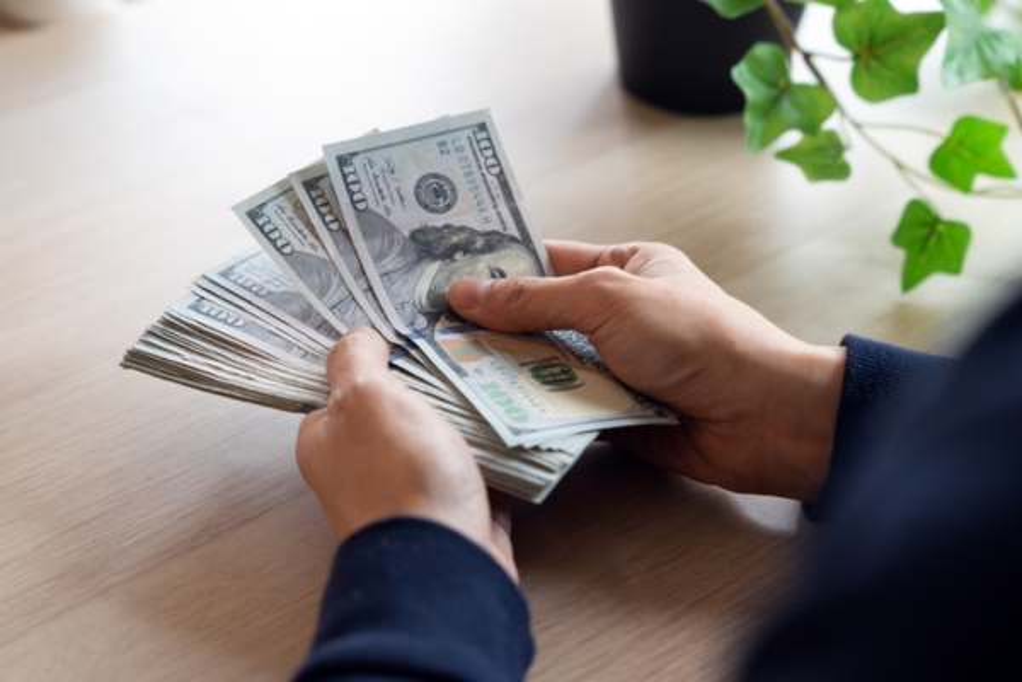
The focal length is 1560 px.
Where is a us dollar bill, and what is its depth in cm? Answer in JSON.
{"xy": [457, 237], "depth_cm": 60.4}
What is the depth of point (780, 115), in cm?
67.2
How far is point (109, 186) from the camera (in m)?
0.735
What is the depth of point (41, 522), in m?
0.540
